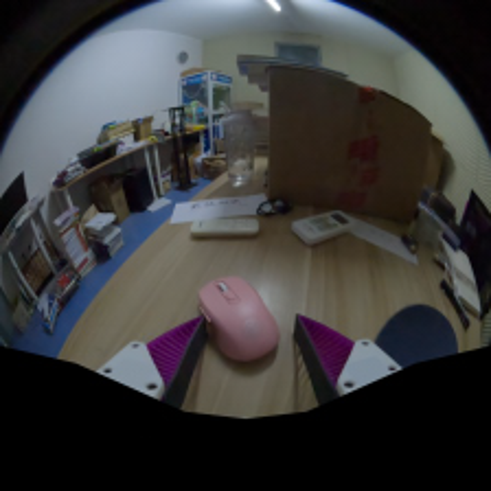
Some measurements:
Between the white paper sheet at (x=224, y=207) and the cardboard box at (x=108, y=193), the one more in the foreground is the white paper sheet.
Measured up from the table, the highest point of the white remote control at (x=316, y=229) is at 1.8 cm.
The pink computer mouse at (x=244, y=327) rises 4.1 cm from the table.
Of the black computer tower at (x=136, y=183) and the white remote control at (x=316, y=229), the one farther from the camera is the black computer tower.
